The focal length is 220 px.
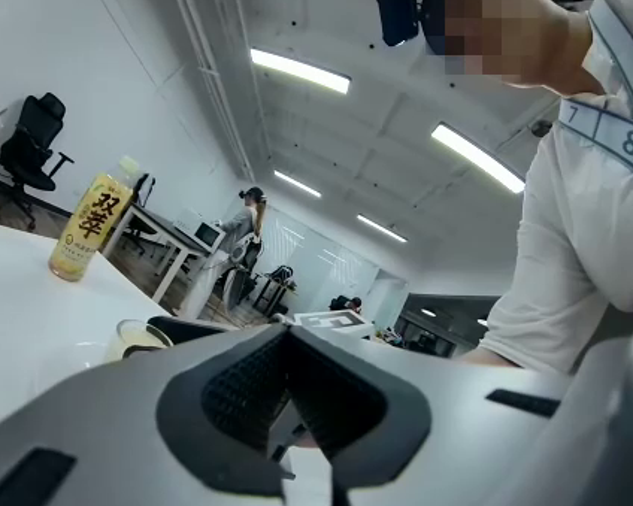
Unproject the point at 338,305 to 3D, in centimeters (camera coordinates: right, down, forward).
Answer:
(47.4, 113.3, 491.2)

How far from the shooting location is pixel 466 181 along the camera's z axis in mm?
3322

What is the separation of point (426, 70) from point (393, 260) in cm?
442.4

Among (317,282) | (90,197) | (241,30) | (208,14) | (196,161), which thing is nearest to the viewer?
(90,197)

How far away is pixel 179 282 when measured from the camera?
121.76 inches

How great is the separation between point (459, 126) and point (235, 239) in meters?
3.097

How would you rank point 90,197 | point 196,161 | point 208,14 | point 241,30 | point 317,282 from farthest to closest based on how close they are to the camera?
1. point 317,282
2. point 196,161
3. point 241,30
4. point 208,14
5. point 90,197

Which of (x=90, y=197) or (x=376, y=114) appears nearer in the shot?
(x=90, y=197)

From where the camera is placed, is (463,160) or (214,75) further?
(463,160)

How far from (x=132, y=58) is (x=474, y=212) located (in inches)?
231.29

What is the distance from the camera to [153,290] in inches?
89.44

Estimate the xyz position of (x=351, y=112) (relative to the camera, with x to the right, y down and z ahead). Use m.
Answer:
(0.612, -2.203, 3.165)

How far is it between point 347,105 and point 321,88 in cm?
47.5

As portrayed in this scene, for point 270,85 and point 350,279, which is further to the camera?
point 350,279

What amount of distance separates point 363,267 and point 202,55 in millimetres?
5314

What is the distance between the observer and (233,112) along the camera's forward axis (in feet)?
11.579

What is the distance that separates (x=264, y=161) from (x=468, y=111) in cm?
466.4

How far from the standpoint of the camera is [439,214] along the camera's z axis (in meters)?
4.601

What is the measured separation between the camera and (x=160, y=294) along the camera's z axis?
163.9cm

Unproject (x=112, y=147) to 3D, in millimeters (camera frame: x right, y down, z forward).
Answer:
(-2566, -1278, 1960)

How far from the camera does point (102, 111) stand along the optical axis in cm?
155.3

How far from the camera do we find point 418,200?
14.973 feet

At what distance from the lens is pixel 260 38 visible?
7.554 ft
